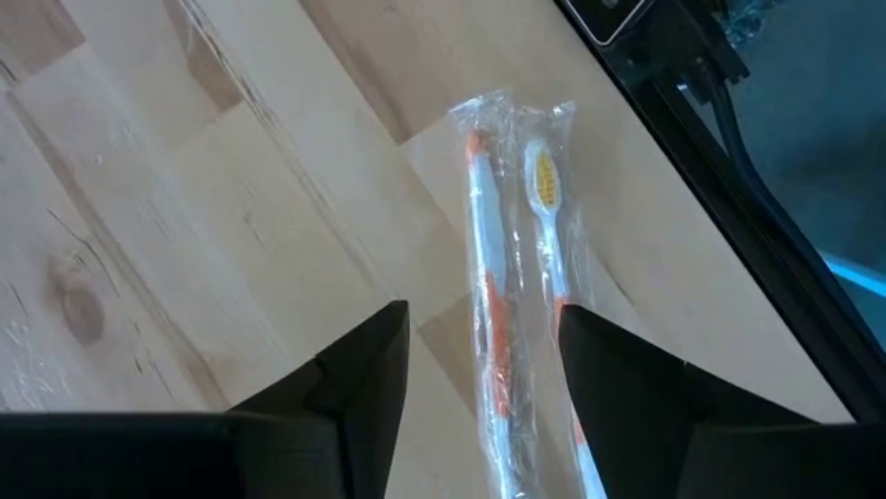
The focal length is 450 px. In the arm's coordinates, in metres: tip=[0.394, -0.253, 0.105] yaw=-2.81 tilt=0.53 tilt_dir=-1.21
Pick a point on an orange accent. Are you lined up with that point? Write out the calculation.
Orange accent: at (500, 352)
Going straight down, the gripper lands at: (474, 332)
Offset right in the picture ≈ 0.011 m
Offset up in the picture ≈ -0.009 m
Picture right, in the arm's axes = (cos(yaw), sin(yaw)) = (cos(-2.81), sin(-2.81)) = (-0.946, -0.326)
Picture up, in the arm's axes = (-sin(yaw), cos(yaw)) = (0.326, -0.946)
Move = offset right × picture right + offset up × picture up = 0.011 × (-0.946, -0.326) + (-0.009) × (0.326, -0.946) = (-0.013, 0.005) m
New position = tip + move = (0.394, -0.253) + (-0.013, 0.005) = (0.381, -0.248) m
Length of the move = √((-0.013)² + 0.005²) = 0.014 m
Lined up (within 0.02 m)? 0.014 < 0.02, so yes
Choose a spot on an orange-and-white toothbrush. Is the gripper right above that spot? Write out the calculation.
Orange-and-white toothbrush: at (540, 168)
Going straight down, the gripper lands at: (474, 332)
Offset right in the picture ≈ 0.028 m
Offset up in the picture ≈ 0.066 m
Picture right, in the arm's axes = (cos(yaw), sin(yaw)) = (cos(-2.81), sin(-2.81)) = (-0.946, -0.326)
Picture up, in the arm's axes = (-sin(yaw), cos(yaw)) = (0.326, -0.946)
Move = offset right × picture right + offset up × picture up = 0.028 × (-0.946, -0.326) + 0.066 × (0.326, -0.946) = (-0.005, -0.072) m
New position = tip + move = (0.394, -0.253) + (-0.005, -0.072) = (0.389, -0.325) m
Length of the move = √((-0.005)² + (-0.072)²) = 0.072 m
Lined up (within 0.02 m)? 0.072 ≥ 0.02, so no
